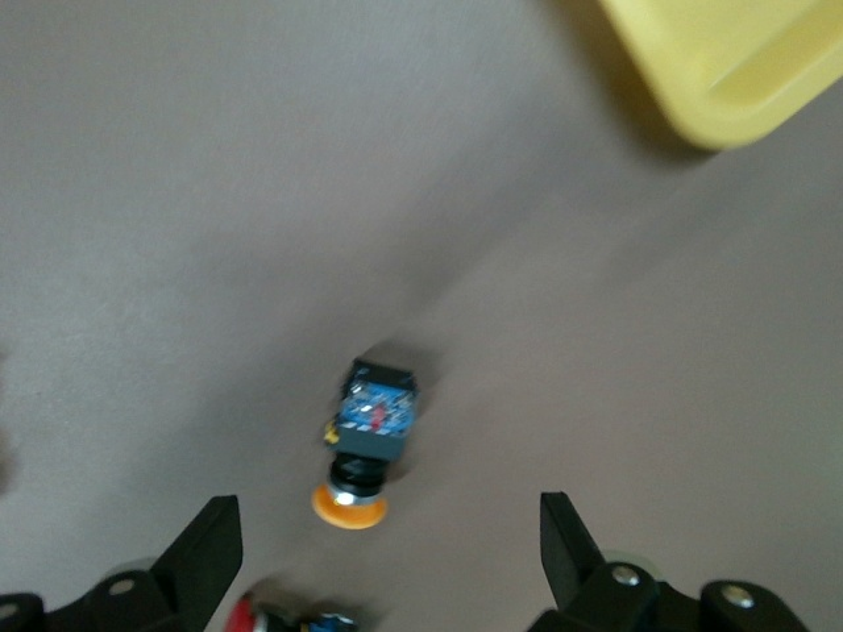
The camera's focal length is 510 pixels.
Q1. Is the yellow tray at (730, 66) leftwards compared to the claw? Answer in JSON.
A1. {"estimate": false}

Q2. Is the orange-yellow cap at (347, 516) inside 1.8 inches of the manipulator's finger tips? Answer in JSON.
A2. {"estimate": false}

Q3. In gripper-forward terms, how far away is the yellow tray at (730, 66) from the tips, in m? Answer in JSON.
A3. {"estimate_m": 0.093}

